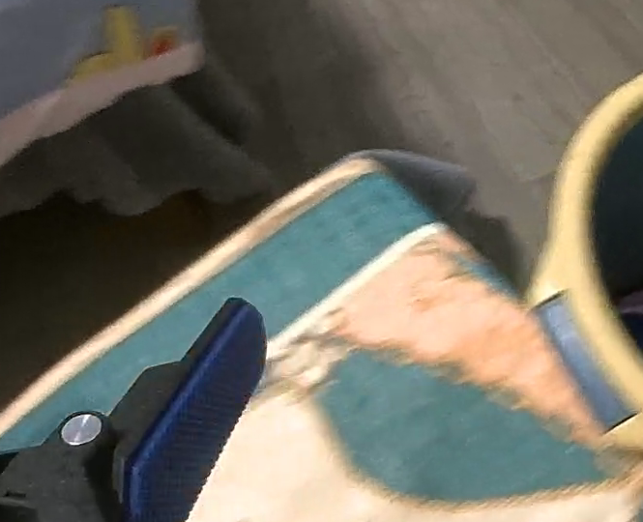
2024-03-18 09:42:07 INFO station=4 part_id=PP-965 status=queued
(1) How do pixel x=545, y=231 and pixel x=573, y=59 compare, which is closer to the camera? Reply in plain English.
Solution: It's pixel x=545, y=231.
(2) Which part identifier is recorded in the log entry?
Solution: The recorded part identifier is PP-965.
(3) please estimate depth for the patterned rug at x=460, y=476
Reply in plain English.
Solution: 24.9 centimetres or so.
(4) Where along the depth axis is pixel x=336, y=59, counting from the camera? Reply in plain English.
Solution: Somewhere near 74.1 centimetres.
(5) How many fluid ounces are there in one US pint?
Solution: 16 US fluid ounces
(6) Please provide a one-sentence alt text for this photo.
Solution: A gripper is held above a multicoloured patterned textile lying on a grey floor.
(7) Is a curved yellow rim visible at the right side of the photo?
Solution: Yes, a curved yellow rim is visible at the right side.
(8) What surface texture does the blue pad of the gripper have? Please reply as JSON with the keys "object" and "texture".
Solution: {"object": "blue gripper pad", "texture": "ridged"}
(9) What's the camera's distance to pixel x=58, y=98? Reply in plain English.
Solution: 34.9 centimetres or so.
